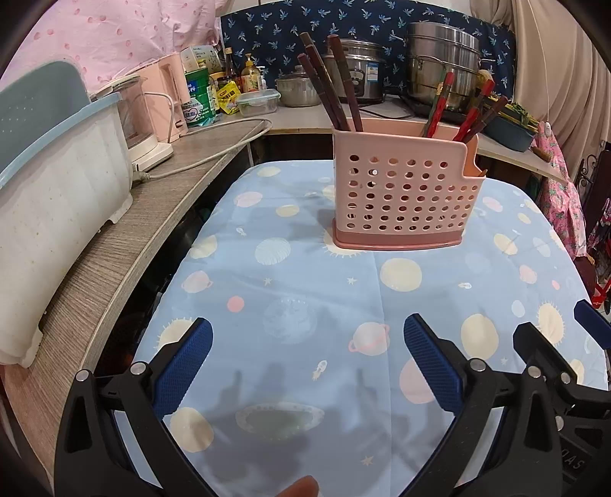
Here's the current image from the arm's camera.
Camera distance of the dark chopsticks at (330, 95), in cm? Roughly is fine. 17 centimetres.
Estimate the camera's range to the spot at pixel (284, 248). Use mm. 300 millimetres.
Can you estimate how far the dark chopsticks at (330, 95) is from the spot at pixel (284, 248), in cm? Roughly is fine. 19 centimetres.
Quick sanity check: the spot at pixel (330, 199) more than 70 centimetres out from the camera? Nope.
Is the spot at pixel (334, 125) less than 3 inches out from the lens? Nope.
